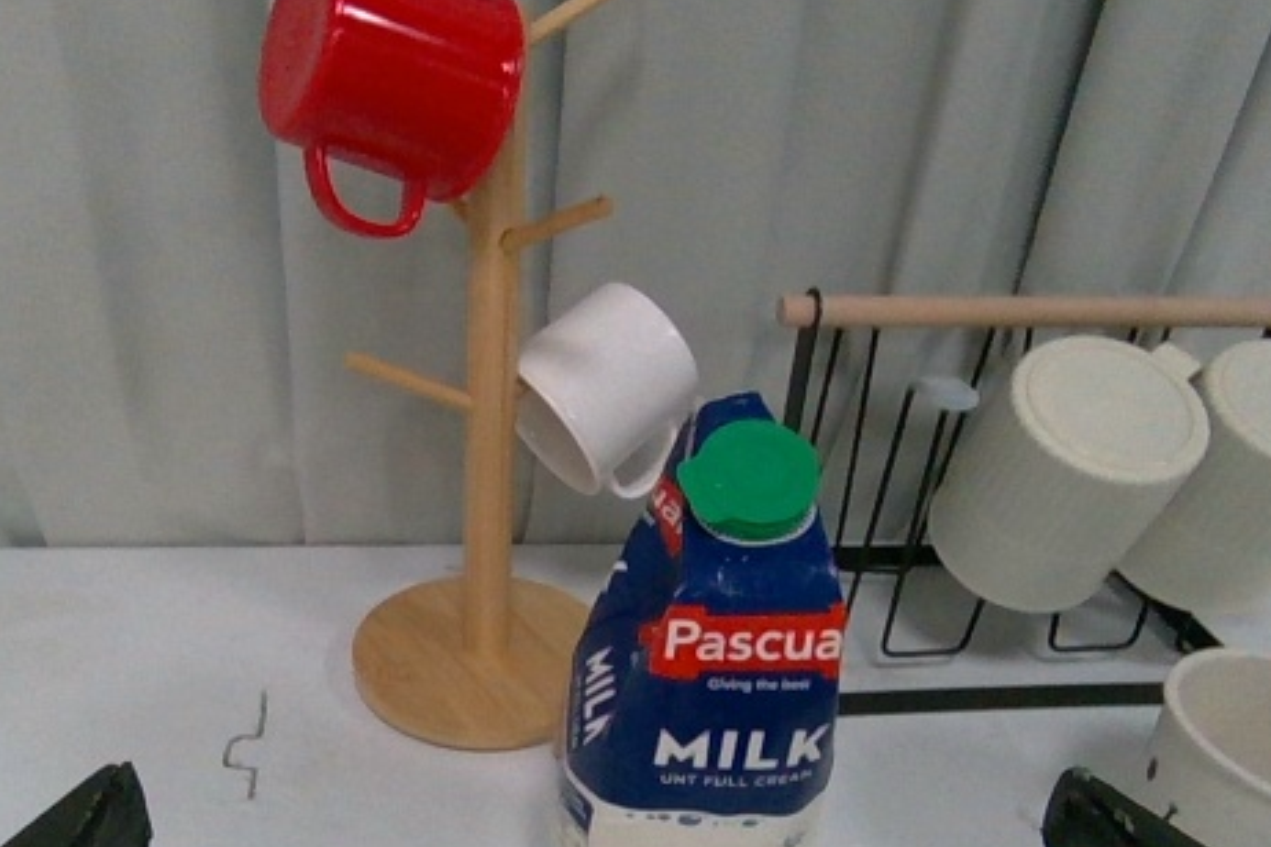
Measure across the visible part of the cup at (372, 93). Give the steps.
Actual size: about 8.7 cm
Edge pixels: (263, 59), (505, 135)
Size in the image = sqrt((505 - 263)^2 + (135 - 59)^2) = 254 px
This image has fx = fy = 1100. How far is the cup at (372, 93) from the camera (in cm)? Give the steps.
Distance = focal length * actual size / size in the image = 1100 * 8.7 / 254 = 37.7 cm
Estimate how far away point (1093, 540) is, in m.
0.437
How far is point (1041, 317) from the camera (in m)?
0.485
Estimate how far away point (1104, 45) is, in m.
0.475
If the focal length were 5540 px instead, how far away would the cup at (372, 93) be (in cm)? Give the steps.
Distance = focal length * actual size / size in the image = 5540 * 8.7 / 254 = 189.8 cm
